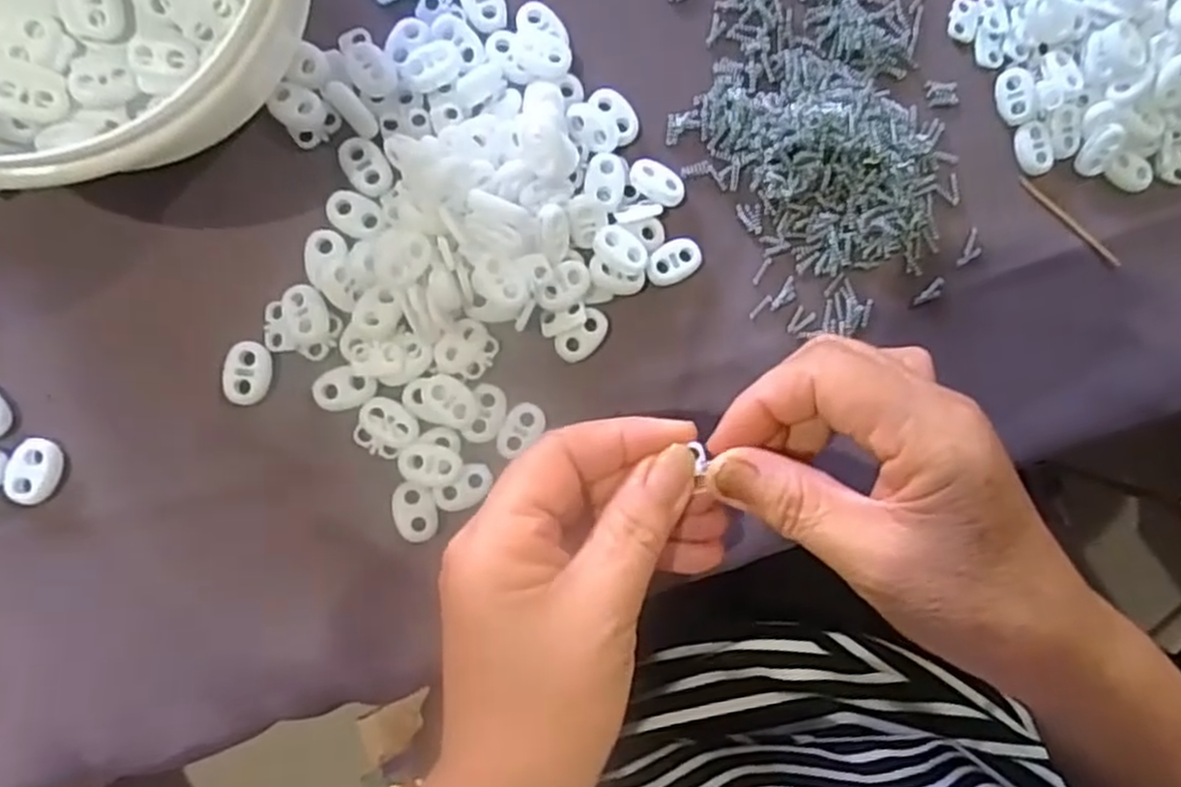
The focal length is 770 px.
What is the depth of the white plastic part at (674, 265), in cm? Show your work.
Edge pixels: (647, 263), (702, 263)
Physical span ≈ 2.1 cm
Apparent span = 702 - 647 = 55 px
Distance from the camera = focal length × physical span / apparent span = 770 × 2.1 / 55 = 29.4 cm
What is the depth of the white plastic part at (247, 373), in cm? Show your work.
Edge pixels: (247, 341), (247, 406)
Physical span ≈ 2.3 cm
Apparent span = 406 - 341 = 65 px
Distance from the camera = focal length × physical span / apparent span = 770 × 2.3 / 65 = 27.2 cm
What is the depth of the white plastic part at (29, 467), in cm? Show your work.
Edge pixels: (32, 437), (32, 505)
Physical span ≈ 2.3 cm
Apparent span = 505 - 437 = 68 px
Distance from the camera = focal length × physical span / apparent span = 770 × 2.3 / 68 = 26.0 cm
